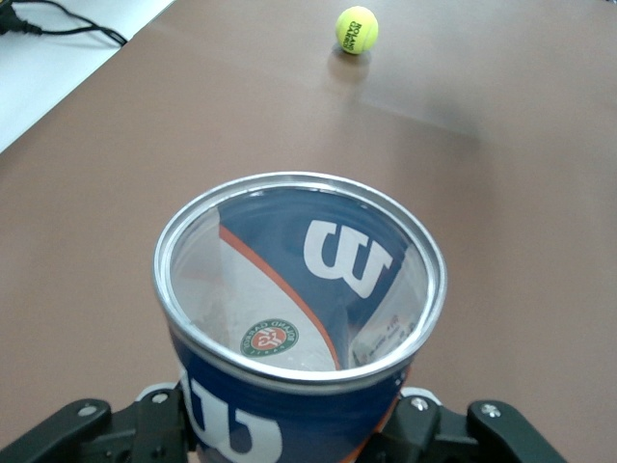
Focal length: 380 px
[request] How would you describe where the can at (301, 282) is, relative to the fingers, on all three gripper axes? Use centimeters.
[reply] right 0.6, up 4.5, back 1.1
